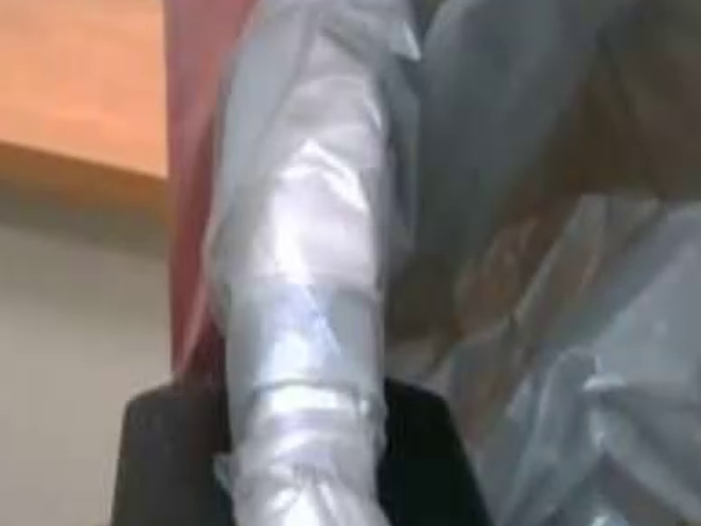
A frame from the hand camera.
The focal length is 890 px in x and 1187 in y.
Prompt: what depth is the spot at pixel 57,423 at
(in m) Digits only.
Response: 0.371

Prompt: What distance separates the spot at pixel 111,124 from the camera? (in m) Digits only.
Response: 0.367

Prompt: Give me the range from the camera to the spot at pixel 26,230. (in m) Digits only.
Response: 0.345

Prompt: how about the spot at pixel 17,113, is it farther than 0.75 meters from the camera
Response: No.

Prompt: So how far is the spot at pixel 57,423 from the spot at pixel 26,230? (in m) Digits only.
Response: 0.068

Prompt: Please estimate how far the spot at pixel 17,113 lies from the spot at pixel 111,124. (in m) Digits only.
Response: 0.039

